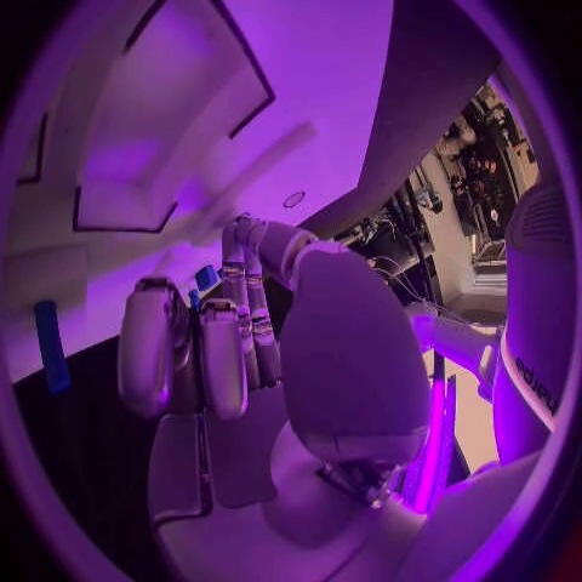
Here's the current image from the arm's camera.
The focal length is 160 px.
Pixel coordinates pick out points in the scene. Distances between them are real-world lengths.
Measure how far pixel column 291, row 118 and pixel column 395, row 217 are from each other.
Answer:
65.3 centimetres
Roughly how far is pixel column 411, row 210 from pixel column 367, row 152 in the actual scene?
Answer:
52.1 centimetres
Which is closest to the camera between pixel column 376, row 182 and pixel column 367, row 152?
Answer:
pixel column 367, row 152
